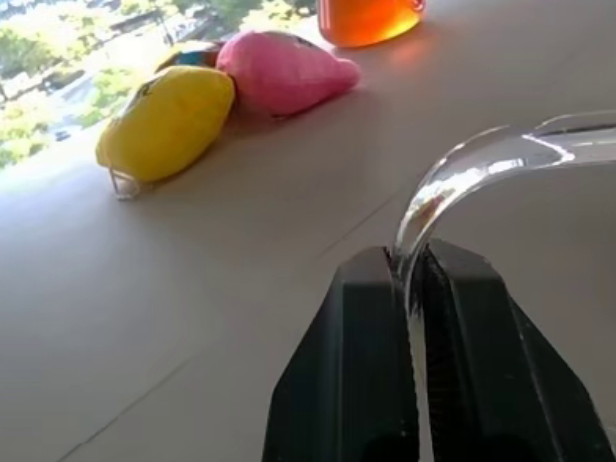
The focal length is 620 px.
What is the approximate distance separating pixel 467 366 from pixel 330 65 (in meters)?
0.405

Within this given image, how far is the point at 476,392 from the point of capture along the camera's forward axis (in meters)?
0.064

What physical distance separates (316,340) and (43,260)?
13.77 inches

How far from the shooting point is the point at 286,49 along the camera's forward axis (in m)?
0.434

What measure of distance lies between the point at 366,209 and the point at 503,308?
22.9 cm

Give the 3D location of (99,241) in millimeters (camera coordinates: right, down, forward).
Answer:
(-125, 6, 380)

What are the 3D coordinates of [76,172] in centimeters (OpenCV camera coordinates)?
(-18.9, -4.8, 51.7)

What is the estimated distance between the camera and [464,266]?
84 millimetres

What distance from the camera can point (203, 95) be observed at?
0.413m

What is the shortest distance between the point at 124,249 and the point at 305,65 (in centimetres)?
18.2

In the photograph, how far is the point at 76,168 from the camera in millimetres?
521

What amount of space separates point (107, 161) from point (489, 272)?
38.1cm

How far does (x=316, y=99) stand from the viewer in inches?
17.71

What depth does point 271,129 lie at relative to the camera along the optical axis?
450 millimetres

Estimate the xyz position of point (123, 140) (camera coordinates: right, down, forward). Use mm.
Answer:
(-120, -59, 410)

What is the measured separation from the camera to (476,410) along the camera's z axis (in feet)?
0.206

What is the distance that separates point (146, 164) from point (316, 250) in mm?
176

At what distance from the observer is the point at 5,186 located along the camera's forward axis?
55.3 cm
